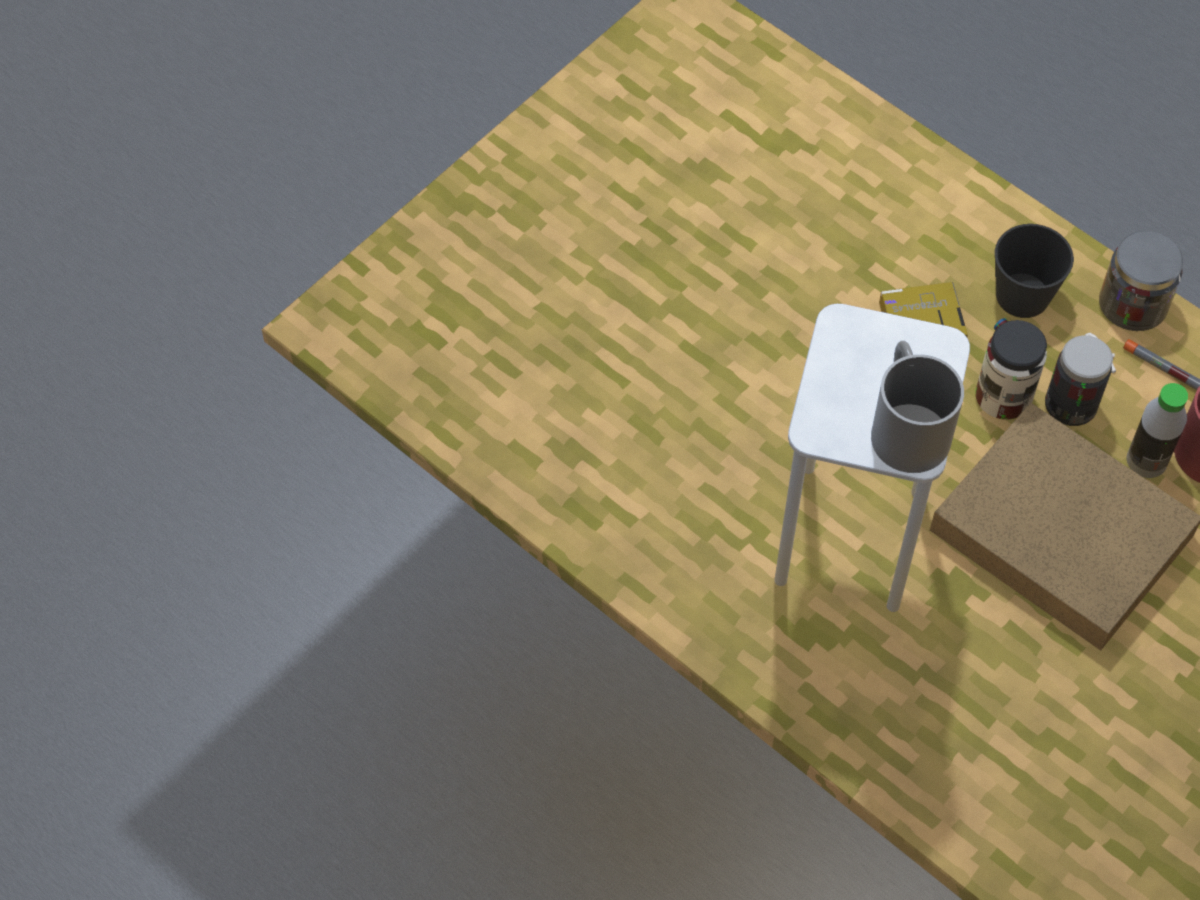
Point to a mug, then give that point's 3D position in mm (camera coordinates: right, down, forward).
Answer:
[916, 411], at (314, -38, 2296)

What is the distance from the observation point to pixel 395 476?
359.2cm

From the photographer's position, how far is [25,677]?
341.7cm

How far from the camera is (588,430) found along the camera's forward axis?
104.27 inches

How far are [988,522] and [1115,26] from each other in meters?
1.79

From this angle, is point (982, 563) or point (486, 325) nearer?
point (982, 563)

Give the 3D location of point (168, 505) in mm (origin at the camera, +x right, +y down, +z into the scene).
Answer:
(-665, 85, 3564)

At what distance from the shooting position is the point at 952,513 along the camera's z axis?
8.352 feet

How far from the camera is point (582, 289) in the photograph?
9.013 feet

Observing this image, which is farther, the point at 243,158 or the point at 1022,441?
the point at 243,158

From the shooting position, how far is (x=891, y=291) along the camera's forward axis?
2.72 meters

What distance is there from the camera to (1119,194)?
3873mm

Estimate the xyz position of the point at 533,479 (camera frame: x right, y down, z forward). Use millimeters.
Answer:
(-75, 33, 2616)

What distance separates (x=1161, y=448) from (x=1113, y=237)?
52.46 inches

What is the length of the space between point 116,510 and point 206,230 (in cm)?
53.7

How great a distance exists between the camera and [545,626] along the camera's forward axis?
3.46 metres

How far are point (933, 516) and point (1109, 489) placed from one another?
198mm

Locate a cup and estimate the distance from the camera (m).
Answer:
(1030, 268), 2.748 m

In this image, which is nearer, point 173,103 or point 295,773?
point 295,773
